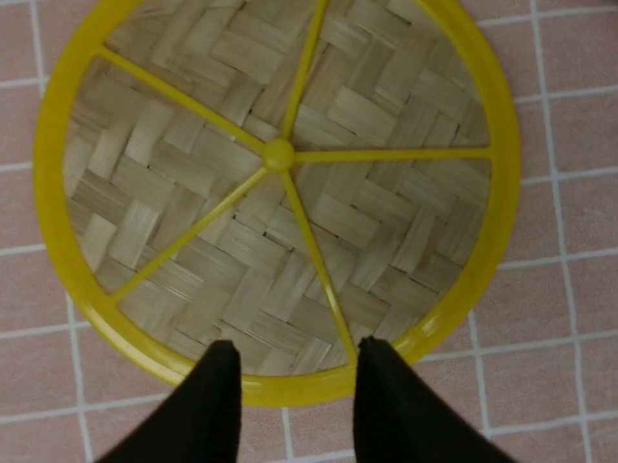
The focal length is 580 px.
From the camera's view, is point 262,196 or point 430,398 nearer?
point 430,398

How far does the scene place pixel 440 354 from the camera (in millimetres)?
279

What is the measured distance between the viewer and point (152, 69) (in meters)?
0.252

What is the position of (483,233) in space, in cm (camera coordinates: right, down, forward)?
(7.8, 0.1, 26.2)

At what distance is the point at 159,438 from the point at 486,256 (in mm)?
211

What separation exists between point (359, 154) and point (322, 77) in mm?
37

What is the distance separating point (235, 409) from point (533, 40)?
0.250 metres

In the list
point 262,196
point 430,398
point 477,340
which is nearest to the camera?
point 430,398

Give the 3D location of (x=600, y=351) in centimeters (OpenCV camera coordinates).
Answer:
(13.9, 5.7, 28.3)

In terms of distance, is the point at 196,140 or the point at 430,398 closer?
the point at 430,398

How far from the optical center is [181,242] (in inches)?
9.68

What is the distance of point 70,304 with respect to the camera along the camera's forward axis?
26.9 centimetres

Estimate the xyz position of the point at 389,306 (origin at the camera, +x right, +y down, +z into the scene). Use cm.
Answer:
(3.5, 3.3, 25.5)

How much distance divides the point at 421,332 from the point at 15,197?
19.7 cm

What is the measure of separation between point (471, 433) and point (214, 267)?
177mm

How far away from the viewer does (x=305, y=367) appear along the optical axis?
10.01 inches

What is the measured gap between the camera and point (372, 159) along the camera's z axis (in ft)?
0.819

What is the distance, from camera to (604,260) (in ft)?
0.931

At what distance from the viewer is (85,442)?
267mm

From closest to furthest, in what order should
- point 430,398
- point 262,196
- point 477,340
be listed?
point 430,398 < point 262,196 < point 477,340

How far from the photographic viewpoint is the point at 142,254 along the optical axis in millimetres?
249

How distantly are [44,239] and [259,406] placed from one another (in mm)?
120
